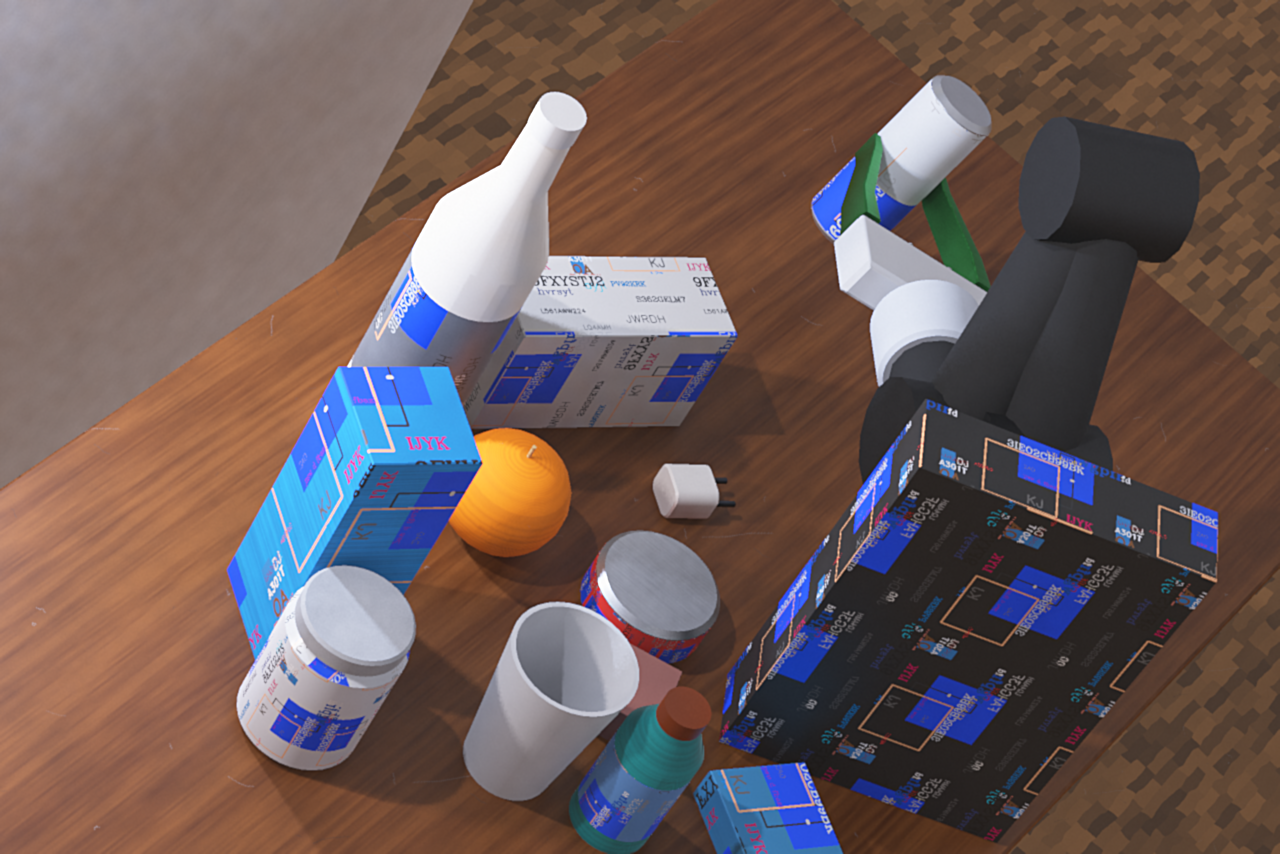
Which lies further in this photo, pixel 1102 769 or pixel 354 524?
pixel 1102 769

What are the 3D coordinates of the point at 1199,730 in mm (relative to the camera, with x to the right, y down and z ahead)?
(526, 286, 3831)

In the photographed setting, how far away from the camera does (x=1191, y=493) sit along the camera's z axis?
2.874 m

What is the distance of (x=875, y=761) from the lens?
8.352ft

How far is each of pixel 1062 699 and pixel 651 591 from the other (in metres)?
0.269

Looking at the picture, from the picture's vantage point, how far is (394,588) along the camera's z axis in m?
2.370

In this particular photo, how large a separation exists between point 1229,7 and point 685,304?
207.0cm

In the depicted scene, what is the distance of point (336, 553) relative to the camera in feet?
7.758

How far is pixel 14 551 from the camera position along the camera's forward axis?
2420 mm

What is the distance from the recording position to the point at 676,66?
2939 millimetres

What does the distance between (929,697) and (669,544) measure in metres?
0.206

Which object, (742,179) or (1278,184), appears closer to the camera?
(742,179)

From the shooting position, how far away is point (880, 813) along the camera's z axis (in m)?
2.567

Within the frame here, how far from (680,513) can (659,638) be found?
12.9 centimetres

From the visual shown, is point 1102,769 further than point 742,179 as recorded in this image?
Yes

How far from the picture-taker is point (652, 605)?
2551 mm

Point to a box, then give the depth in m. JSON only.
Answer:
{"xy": [968, 622], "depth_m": 2.443}

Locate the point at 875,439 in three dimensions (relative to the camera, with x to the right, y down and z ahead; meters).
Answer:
(0.147, 0.008, 2.540)
